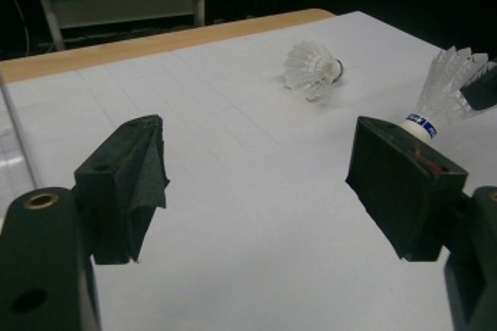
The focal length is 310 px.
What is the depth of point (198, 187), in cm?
24.8
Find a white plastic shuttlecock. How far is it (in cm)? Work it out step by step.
Location: (313, 69)
Endpoints: (288, 53), (332, 87)
Apparent size = √((332 - 288)² + (87 - 53)²) = 56 px
Physical size ≈ 6.7 cm
Distance = focal length × physical size / apparent size = 310 × 6.7 / 56 = 37.1 cm
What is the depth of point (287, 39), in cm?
48.4
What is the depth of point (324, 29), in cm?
53.0
